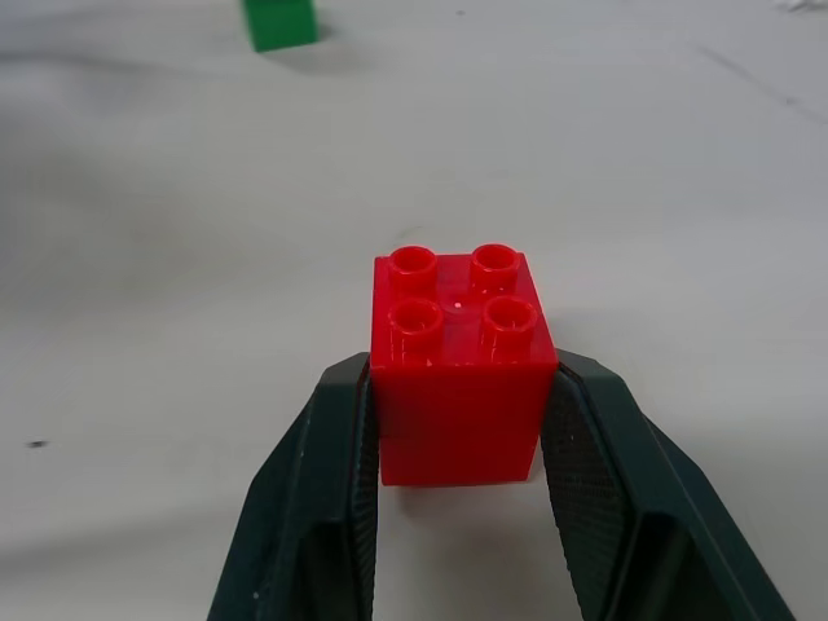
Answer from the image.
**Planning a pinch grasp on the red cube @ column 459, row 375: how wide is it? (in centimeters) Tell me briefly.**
The real-world width of the red cube @ column 459, row 375 is close to 2.9 cm.

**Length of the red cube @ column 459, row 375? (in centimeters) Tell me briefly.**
The overall length of the red cube @ column 459, row 375 works out to 4.4 cm.

